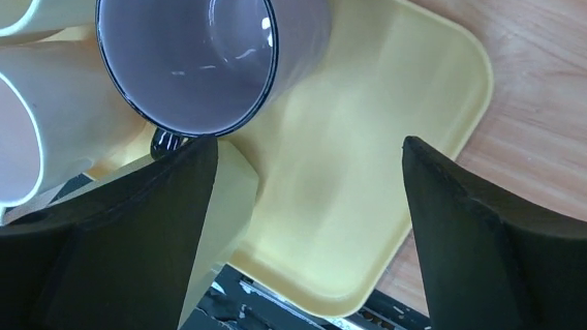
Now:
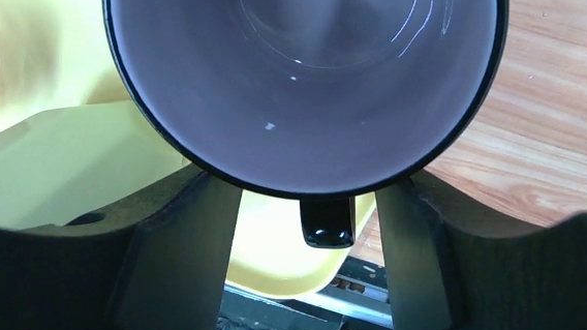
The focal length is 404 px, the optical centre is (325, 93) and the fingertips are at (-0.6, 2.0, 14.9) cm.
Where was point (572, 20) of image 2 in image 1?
[561, 117]
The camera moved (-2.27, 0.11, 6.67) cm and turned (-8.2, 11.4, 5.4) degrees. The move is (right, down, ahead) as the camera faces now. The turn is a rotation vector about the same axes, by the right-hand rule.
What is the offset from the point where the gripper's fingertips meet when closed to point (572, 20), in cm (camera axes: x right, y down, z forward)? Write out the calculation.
In image 1: (561, 117)
Lens distortion: small
With the camera's turn undone = (561, 117) rotated by (8.2, -11.4, -5.4) degrees = (463, 42)
Disparity in x = 463 - 572 = -109 px
Pixels from centre = 463 - 325 = 138 px
Depth = (focal length * move right - pixels from centre * move ahead) / disparity = (404 * (-2.27) - 138 * 6.67) / (-109) = (-917.08 - 920.46) / (-109) = -1837.54 / (-109) = 16.9 cm
Right of the camera: about 10.5 cm
Down from the camera: about -3.1 cm
Offset = (right, down, depth) - fingertips = (10.5, -3.1, 16.9) - (-0.6, 2.0, 14.9) = (11.1, -5.1, 2.0) cm
Between the fingers? no
